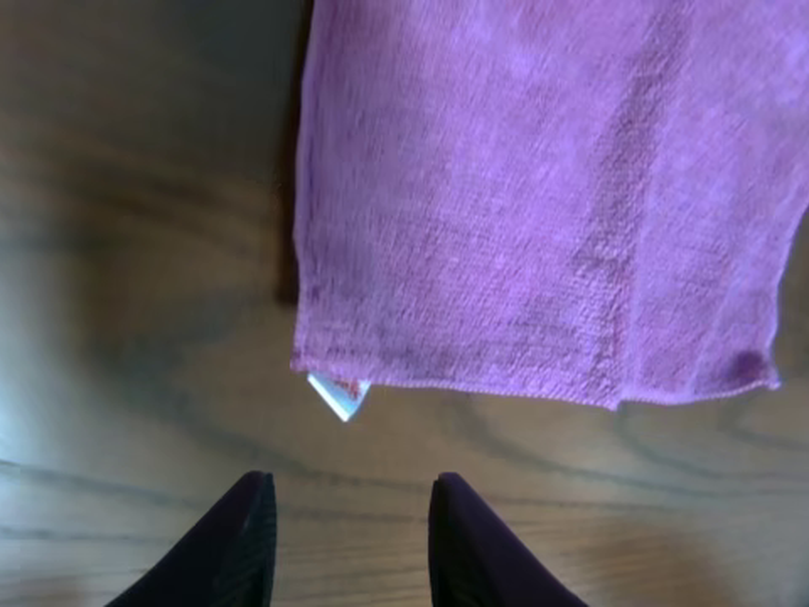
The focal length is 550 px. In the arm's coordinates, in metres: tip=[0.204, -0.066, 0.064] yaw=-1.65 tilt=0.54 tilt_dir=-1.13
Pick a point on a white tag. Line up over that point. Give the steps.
White tag: at (341, 393)
Going straight down, the gripper lands at: (223, 368)
Error right in the image ≈ 0.037 m
Error up in the image ≈ -0.013 m
Image right, in the arm's axes = (cos(yaw), sin(yaw)) = (cos(-1.65), sin(-1.65)) = (-0.079, -0.997)
Image up, in the arm's axes = (-sin(yaw), cos(yaw)) = (0.997, -0.079)
Move = error right × image right + error up × image up = 0.037 × (-0.079, -0.997) + (-0.013) × (0.997, -0.079) = (-0.016, -0.036) m
New position = tip + move = (0.204, -0.066) + (-0.016, -0.036) = (0.188, -0.102) m
Length of the move = √((-0.016)² + (-0.036)²) = 0.039 m
Lined up to begin with (within 0.02 m)? 0.039 ≥ 0.02, so no
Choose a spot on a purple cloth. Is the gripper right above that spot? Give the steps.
Purple cloth: at (567, 152)
Going straight down, the gripper lands at: (223, 368)
Error right in the image ≈ 0.130 m
Error up in the image ≈ 0.068 m
Image right, in the arm's axes = (cos(yaw), sin(yaw)) = (cos(-1.65), sin(-1.65)) = (-0.079, -0.997)
Image up, in the arm's axes = (-sin(yaw), cos(yaw)) = (0.997, -0.079)
Move = error right × image right + error up × image up = 0.130 × (-0.079, -0.997) + 0.068 × (0.997, -0.079) = (0.058, -0.135) m
New position = tip + move = (0.204, -0.066) + (0.058, -0.135) = (0.262, -0.201) m
Length of the move = √(0.058² + (-0.135)²) = 0.147 m
Lined up (within 0.02 m)? 0.147 ≥ 0.02, so no
